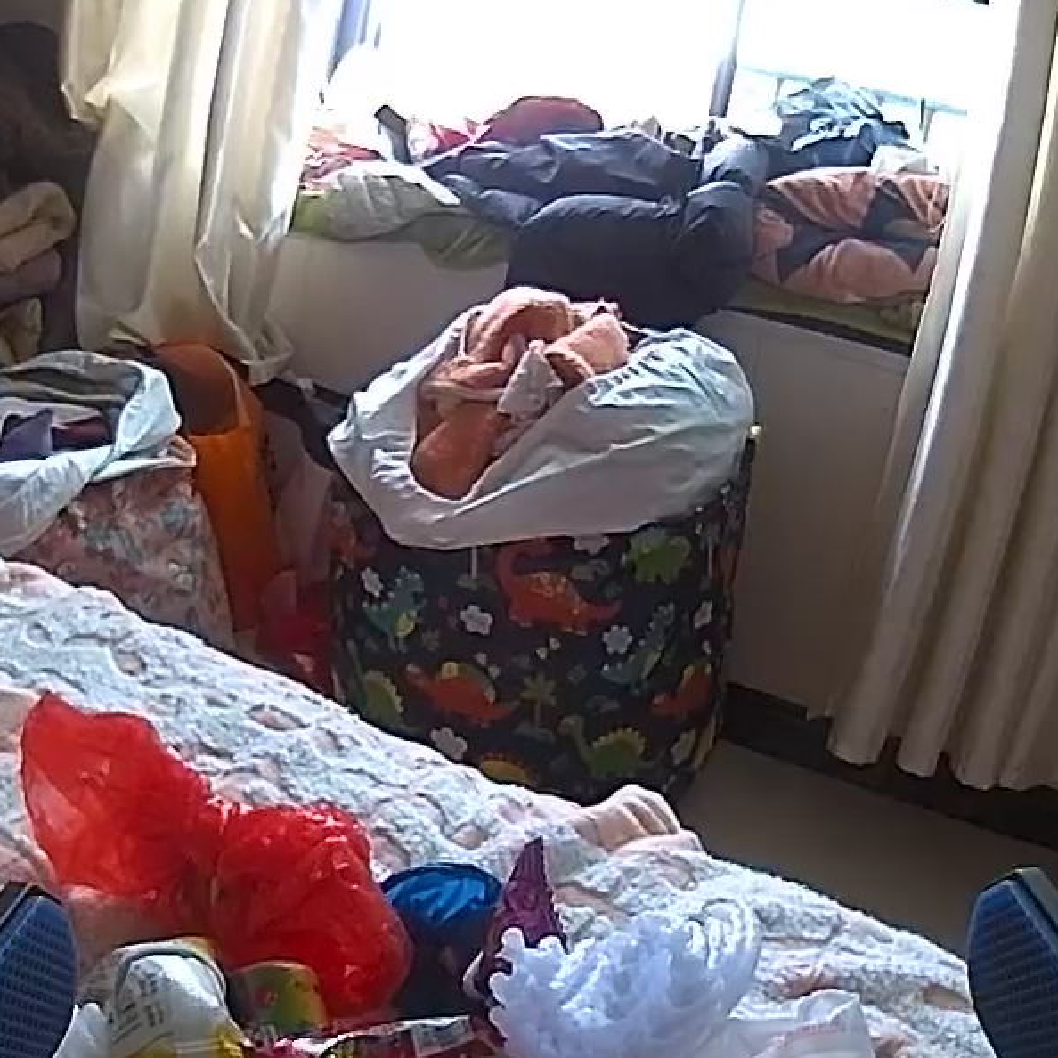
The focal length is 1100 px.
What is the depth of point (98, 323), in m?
1.716
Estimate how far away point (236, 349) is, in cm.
173.2
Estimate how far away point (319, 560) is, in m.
1.694
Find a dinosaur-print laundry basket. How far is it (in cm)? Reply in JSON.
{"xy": [554, 661], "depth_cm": 125.6}
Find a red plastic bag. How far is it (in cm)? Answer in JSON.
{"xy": [129, 821], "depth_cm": 34.7}
